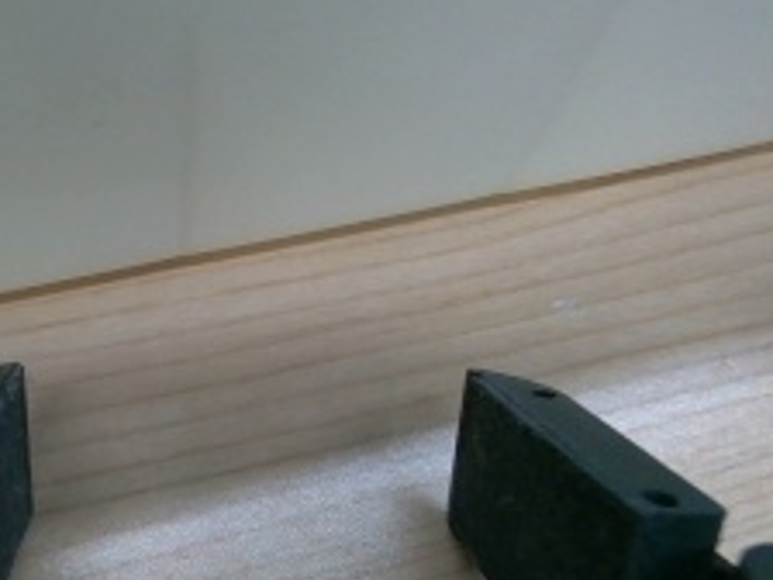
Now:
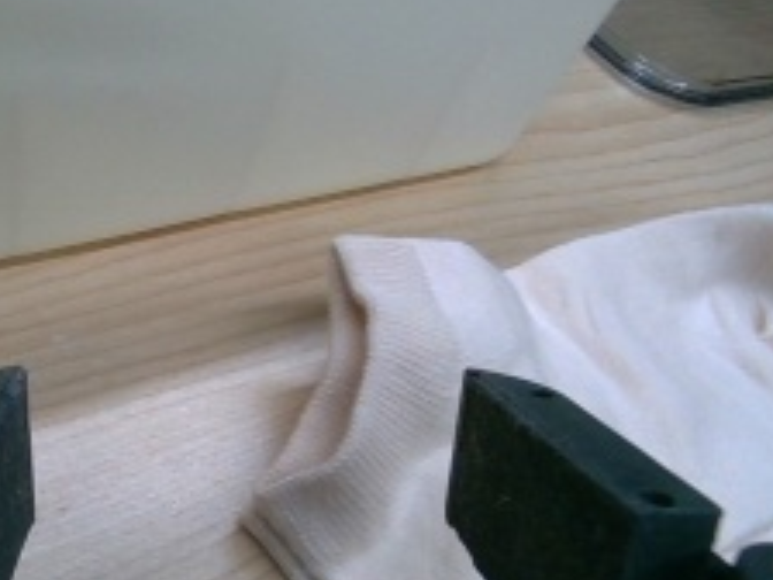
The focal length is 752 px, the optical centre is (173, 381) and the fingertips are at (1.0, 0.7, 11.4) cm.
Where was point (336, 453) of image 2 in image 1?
out of view
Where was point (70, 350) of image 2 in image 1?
[579, 321]
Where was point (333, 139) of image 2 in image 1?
out of view
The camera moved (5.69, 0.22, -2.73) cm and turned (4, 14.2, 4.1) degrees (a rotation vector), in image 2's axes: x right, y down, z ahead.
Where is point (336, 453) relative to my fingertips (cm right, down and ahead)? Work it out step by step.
In image 1: out of view, so can't triangulate
Estimated depth ≈ 13.4 cm
Right of the camera = (x − centre x) × depth ÷ focal length = (336 − 173) × 13.4 ÷ 752 = 2.9 cm
Down from the camera = (y − centre y) × depth ÷ focal length = (453 − 381) × 13.4 ÷ 752 = 1.3 cm
Offset = (right, down, depth) − fingertips = (2.9, 1.3, 13.4) − (1.0, 0.7, 11.4) = (1.9, 0.6, 2.0) cm
If I closed now, would that point be between the fingertips? no
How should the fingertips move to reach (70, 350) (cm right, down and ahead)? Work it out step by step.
In image 1: (579, 321)
Lens distortion: small
Without the rotation = (579, 321) rotated by (-4, -14.2, -4.1) degrees = (359, 357)
Parallax in x = 359 − 70 = 289 px
Pixels from centre = 359 − 173 = 186 px
Depth = (focal length × move right − pixels from centre × move ahead) ÷ parallax = (752 × 5.69 − 186 × (-2.73)) ÷ 289 = (4278.88 − (-507.78)) ÷ 289 = 4786.66 ÷ 289 = 16.6 cm
Right of the camera = (x − centre x) × depth ÷ focal length = (70 − 173) × 16.6 ÷ 752 = -2.3 cm
Down from the camera = (y − centre y) × depth ÷ focal length = (350 − 381) × 16.6 ÷ 752 = -0.7 cm
Offset = (right, down, depth) − fingertips = (-2.3, -0.7, 16.6) − (1.0, 0.7, 11.4) = (-3.3, -1.4, 5.2) cm
If I closed now, would that point be between the fingertips? no
